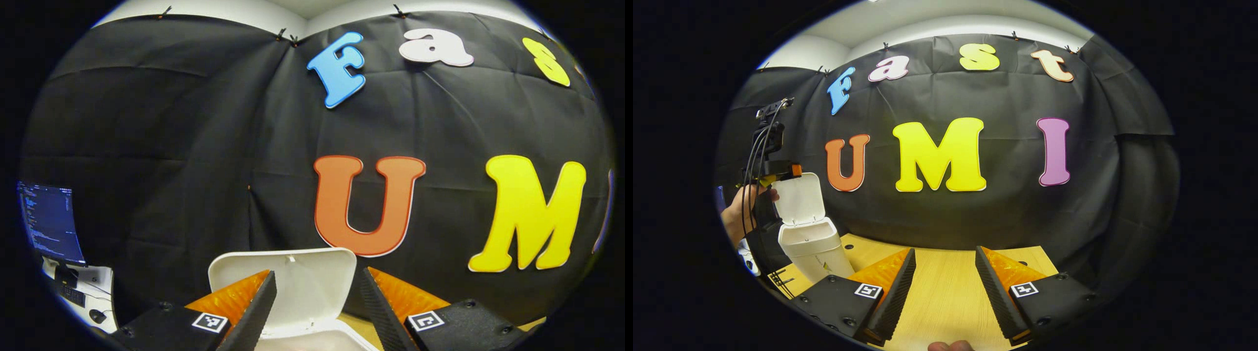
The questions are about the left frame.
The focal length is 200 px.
estimated 3D distance, the spot at pixel (294, 265) to the lid at (299, 282): 1.4 inches
the lid at (299, 282) camera distance: 8.1 inches
d(the spot at pixel (351, 200), the spot at pixel (304, 306)): 12.7 inches
depth to the spot at pixel (168, 111): 21.1 inches
nearer to lens (the spot at pixel (304, 306) / the spot at pixel (166, 179)): the spot at pixel (304, 306)
depth at the spot at pixel (175, 281): 21.0 inches
larger camera distance the spot at pixel (294, 265) or the spot at pixel (382, 267): the spot at pixel (382, 267)
